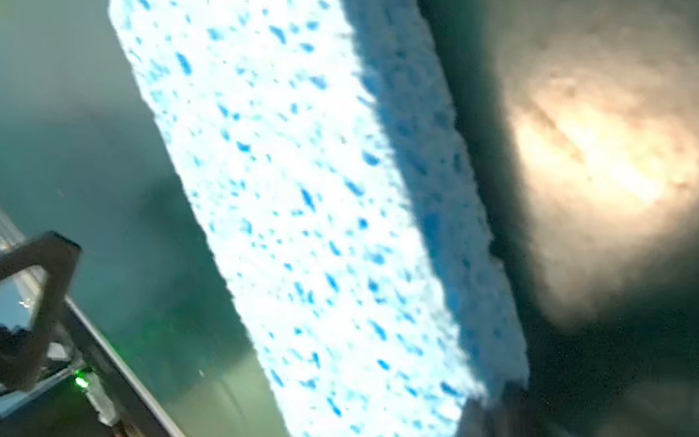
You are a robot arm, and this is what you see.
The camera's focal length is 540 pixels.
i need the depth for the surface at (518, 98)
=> 7.4 centimeters.
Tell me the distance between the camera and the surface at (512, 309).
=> 9.2 centimeters.
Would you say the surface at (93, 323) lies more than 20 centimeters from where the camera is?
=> Yep.
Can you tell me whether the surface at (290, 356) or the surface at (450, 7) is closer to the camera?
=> The surface at (450, 7).
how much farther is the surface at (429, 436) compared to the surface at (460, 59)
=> 2.6 centimeters.
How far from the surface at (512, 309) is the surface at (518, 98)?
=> 3.5 centimeters.
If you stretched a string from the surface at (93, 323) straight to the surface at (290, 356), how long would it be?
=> 34.2 centimeters.
